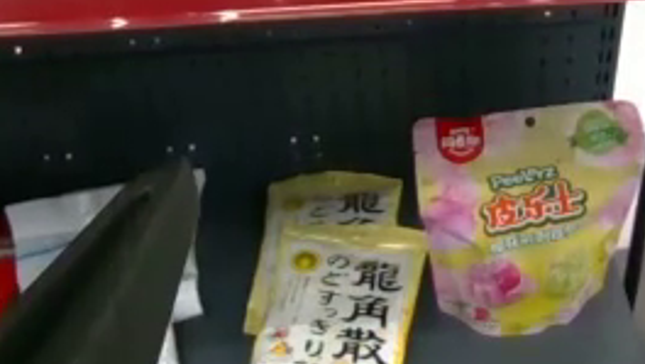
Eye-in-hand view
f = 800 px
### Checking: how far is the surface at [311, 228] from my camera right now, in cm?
approximately 75.8 centimeters

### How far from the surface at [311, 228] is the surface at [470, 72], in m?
approximately 0.210 meters

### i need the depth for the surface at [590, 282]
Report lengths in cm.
approximately 65.9 centimeters

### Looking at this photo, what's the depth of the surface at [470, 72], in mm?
approximately 750 millimeters

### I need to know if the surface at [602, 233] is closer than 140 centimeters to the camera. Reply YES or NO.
YES

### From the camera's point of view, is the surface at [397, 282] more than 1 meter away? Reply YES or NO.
NO

